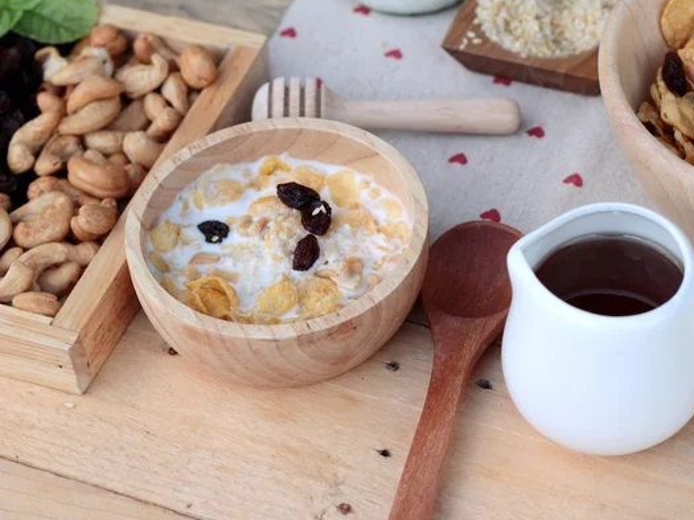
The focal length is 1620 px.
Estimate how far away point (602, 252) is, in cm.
61.9
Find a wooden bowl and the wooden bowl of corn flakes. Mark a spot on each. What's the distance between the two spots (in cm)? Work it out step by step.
Wooden bowl: pixel (284, 339), depth: about 62.3 cm
Wooden bowl of corn flakes: pixel (279, 249), depth: about 67.0 cm
Offset across the image: about 3.5 cm
Depth offset = 67.0 - 62.3 = 4.7 cm
Straight-line distance = sqrt(offset across the image^2 + depth offset^2) = sqrt(3.5^2 + 4.7^2) = 5.9 cm
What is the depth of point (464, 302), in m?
0.684
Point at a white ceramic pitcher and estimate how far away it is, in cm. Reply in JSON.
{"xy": [621, 352], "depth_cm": 58.2}
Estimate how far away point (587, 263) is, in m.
0.618
